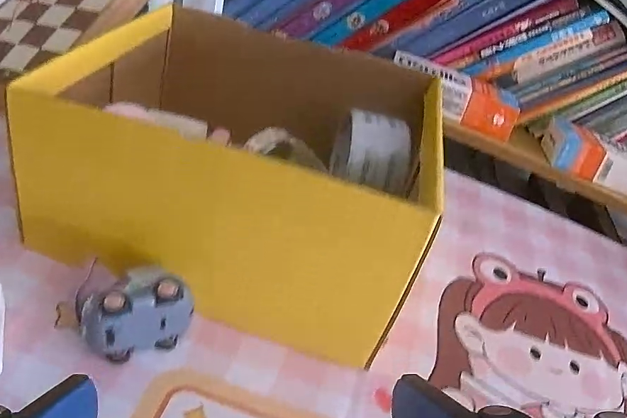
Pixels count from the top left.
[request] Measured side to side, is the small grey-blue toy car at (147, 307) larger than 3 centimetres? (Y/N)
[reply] Y
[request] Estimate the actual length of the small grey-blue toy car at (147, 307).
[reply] 6.2 centimetres
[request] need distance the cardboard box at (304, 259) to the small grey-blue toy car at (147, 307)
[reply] 8.3 centimetres
